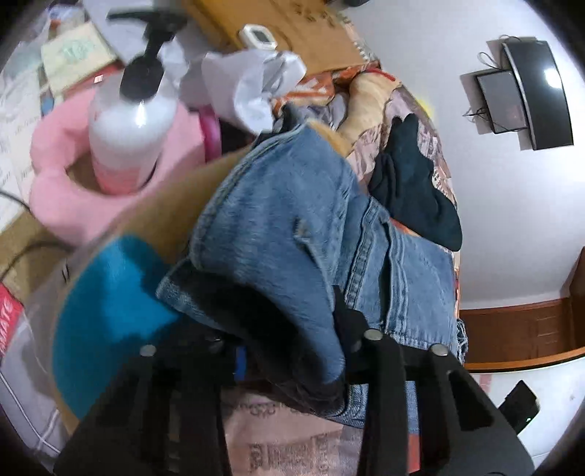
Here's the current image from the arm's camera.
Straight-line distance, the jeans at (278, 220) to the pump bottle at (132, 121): 12.2 cm.
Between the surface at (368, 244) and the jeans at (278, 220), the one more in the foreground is the jeans at (278, 220).
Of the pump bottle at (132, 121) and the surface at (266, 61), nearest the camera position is the pump bottle at (132, 121).
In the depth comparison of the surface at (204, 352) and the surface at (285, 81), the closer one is the surface at (204, 352).
